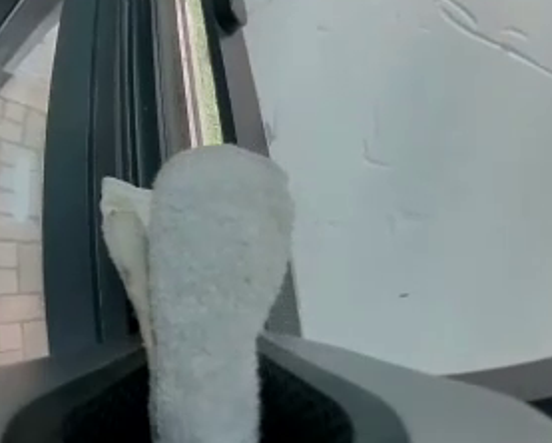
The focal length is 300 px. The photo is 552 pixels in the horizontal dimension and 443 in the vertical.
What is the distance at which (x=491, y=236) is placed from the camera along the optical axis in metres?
0.17

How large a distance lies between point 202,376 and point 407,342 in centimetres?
14.9

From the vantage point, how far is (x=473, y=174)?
17.2cm

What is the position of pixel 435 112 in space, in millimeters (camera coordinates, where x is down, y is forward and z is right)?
(-67, 182, 105)

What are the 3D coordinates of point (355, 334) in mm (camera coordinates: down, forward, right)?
(75, 198, 54)

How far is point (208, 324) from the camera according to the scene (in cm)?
8.1

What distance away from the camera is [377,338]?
19.1 cm

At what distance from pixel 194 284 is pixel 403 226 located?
5.92 inches

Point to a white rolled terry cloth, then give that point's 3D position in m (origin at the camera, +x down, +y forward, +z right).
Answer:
(216, 264), at (0.012, 0.081, -0.016)

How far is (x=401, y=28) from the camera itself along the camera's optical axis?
0.19 meters

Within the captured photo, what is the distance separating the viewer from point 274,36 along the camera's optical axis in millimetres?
236

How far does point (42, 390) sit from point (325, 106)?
0.23 metres

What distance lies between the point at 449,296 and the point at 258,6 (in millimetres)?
281

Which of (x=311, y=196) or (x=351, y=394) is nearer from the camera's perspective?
(x=351, y=394)

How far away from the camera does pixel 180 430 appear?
0.255ft

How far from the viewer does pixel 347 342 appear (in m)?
0.20

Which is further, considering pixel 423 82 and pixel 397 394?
pixel 423 82

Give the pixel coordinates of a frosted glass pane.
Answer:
(541, 82)
